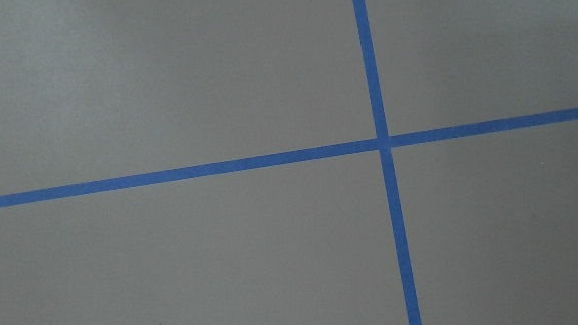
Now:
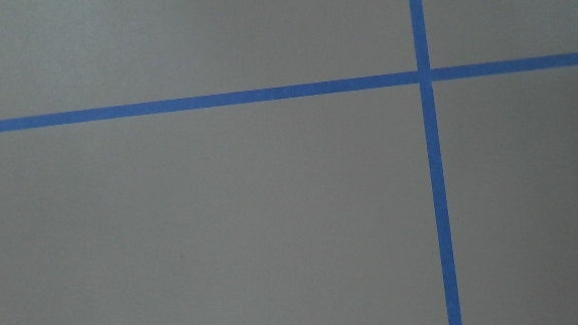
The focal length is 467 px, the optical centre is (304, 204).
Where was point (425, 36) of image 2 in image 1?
[382, 105]
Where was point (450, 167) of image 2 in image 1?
[412, 228]
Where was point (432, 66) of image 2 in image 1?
[390, 134]
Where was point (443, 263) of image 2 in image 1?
[410, 319]
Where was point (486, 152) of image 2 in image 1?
[445, 212]
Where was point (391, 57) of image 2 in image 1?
[351, 126]
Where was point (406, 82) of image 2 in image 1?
[366, 148]
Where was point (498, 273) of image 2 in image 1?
out of view
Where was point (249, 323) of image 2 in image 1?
out of view
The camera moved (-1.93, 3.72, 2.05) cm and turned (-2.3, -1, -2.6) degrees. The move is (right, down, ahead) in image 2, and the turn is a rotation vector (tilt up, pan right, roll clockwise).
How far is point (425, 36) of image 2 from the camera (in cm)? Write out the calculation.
Same point in image 1: (382, 105)
Lens distortion: small
Corrected for the turn = (382, 105) rotated by (2.3, 1, 2.6) degrees = (396, 89)
Disparity in y = 89 − 36 = 53 px
Pixels from centre = 89 − 204 = -115 px
Depth = (focal length × move down − pixels from centre × move ahead) ÷ disparity = (467 × 3.72 − (-115) × 2.05) ÷ 53 = (1737.24 − (-235.75)) ÷ 53 = 1972.99 ÷ 53 = 37.2 cm
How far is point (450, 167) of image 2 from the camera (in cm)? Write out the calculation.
Same point in image 1: (412, 228)
Lens distortion: small
Corrected for the turn = (412, 228) rotated by (2.3, 1, 2.6) degrees = (420, 214)
Disparity in y = 214 − 167 = 47 px
Pixels from centre = 214 − 204 = 10 px
Depth = (focal length × move down − pixels from centre × move ahead) ÷ disparity = (467 × 3.72 − 10 × 2.05) ÷ 47 = (1737.24 − 20.5) ÷ 47 = 1716.74 ÷ 47 = 36.5 cm
